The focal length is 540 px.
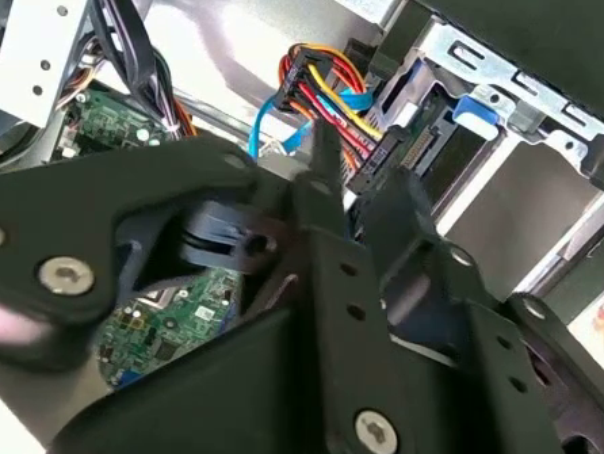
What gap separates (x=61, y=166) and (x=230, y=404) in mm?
47

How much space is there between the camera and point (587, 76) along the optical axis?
0.550ft

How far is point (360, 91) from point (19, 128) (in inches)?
9.52

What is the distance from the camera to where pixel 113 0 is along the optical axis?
203 mm

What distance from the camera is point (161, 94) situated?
27.5 cm

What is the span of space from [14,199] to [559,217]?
0.21 m

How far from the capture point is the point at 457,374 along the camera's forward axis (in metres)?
0.09

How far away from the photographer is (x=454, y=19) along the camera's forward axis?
0.16 meters

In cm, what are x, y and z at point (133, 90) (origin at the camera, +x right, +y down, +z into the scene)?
(-8.3, -6.7, 26.4)

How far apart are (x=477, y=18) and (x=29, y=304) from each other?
14.8 centimetres

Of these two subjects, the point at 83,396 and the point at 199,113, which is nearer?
the point at 83,396

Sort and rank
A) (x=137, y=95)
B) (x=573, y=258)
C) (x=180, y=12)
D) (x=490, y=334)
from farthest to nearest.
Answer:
(x=180, y=12) > (x=137, y=95) > (x=573, y=258) > (x=490, y=334)

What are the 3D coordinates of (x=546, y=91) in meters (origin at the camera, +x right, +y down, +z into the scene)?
(0.082, -0.045, 0.174)

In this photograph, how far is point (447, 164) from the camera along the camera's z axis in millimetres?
208

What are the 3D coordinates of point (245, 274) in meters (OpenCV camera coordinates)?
(-0.012, 0.010, 0.118)

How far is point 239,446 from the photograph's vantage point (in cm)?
6.4

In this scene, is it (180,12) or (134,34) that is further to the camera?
(180,12)

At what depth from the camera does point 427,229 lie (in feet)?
0.42

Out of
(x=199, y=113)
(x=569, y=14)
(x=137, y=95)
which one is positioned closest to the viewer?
(x=569, y=14)

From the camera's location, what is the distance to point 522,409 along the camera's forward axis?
79 mm

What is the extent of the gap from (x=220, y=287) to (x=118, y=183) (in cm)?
33.2

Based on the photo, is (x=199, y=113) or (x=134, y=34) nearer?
(x=134, y=34)

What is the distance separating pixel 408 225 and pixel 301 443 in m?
0.07
